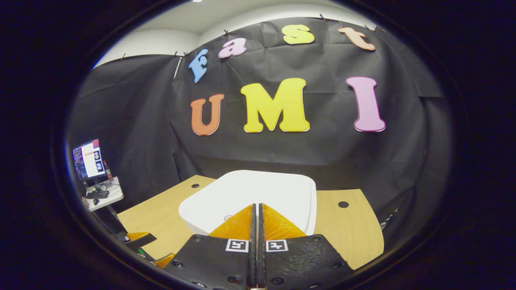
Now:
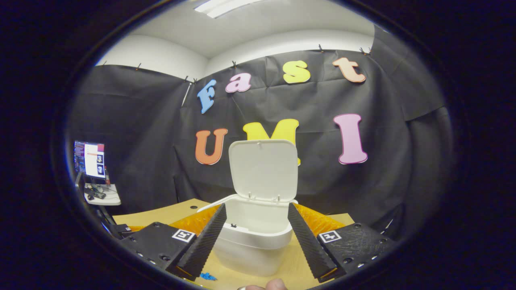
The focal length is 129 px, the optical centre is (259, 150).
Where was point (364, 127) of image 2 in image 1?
[379, 93]
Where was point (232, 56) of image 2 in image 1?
[224, 28]
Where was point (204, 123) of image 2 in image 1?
[198, 92]
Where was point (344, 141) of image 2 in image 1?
[359, 105]
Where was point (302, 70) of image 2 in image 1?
[304, 33]
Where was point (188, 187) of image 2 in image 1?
[189, 162]
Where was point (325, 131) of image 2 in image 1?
[336, 92]
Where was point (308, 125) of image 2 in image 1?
[317, 85]
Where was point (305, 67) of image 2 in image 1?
[308, 31]
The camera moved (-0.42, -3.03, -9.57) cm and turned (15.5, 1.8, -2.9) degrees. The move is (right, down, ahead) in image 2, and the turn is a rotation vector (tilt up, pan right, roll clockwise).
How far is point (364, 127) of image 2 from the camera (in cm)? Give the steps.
Match in image 1: (379, 93)
Lens distortion: too large to triangulate
Estimated depth ≈ 49.9 cm
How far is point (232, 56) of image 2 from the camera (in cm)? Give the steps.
Match in image 1: (224, 28)
Lens distortion: too large to triangulate
Estimated depth ≈ 130.3 cm
